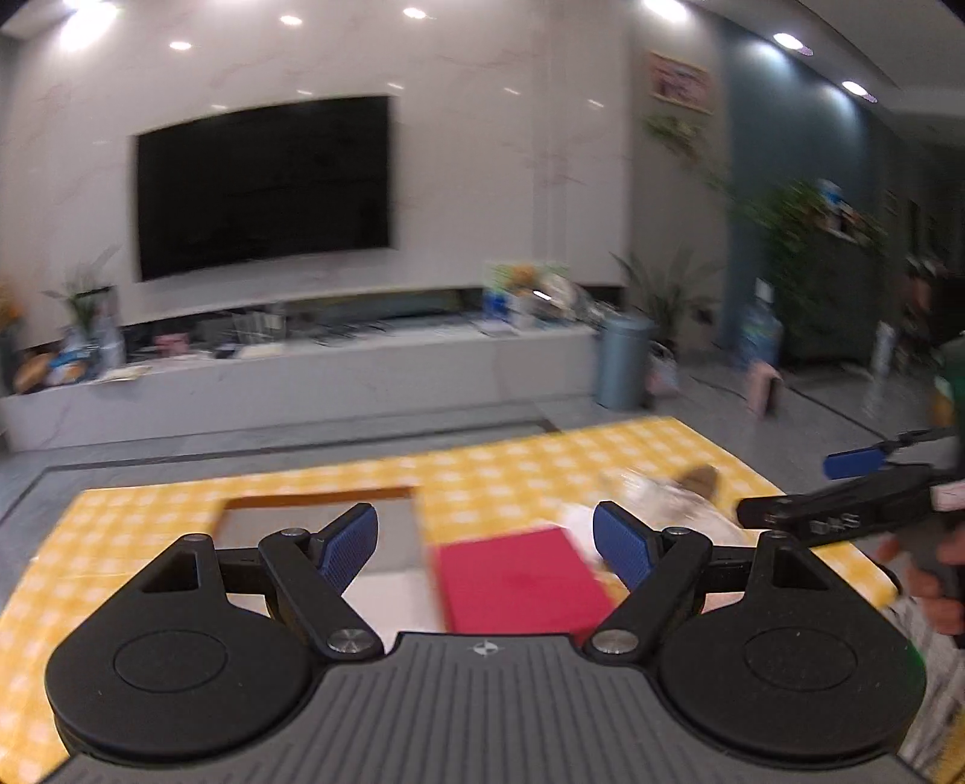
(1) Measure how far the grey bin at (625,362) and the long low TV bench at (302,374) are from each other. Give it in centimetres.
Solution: Approximately 132.7 centimetres.
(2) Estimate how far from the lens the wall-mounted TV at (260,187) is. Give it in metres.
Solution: It's roughly 1.520 metres from the lens.
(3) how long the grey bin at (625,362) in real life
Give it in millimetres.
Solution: I'd guess 428 millimetres.
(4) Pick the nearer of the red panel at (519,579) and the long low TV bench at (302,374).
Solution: Going with the red panel.
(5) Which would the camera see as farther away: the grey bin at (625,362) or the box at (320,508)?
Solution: the grey bin
